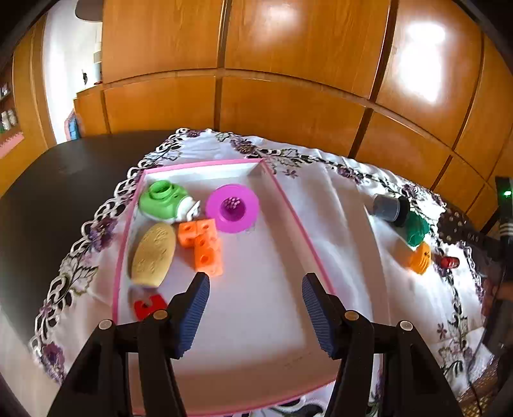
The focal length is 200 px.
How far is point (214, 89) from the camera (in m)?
0.385
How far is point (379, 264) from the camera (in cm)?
22.3
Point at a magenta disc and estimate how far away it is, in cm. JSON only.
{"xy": [234, 207], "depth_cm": 22.0}
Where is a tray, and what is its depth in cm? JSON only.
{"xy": [255, 353], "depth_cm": 13.8}
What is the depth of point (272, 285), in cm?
18.3
